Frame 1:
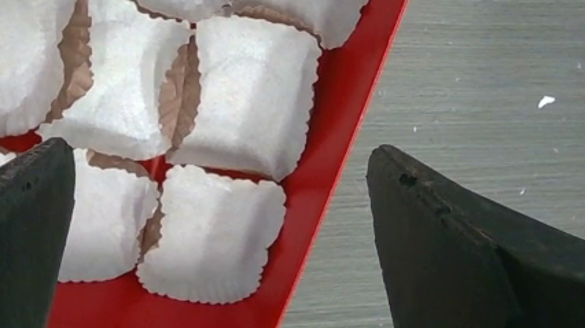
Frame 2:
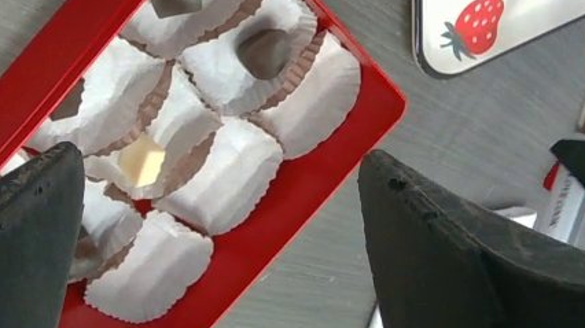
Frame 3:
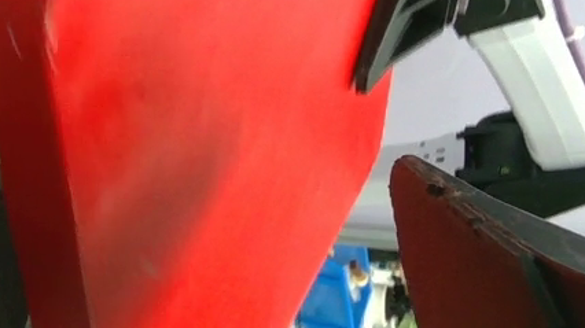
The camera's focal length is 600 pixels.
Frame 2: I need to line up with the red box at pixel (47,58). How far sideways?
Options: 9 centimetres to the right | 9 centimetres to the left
9 centimetres to the left
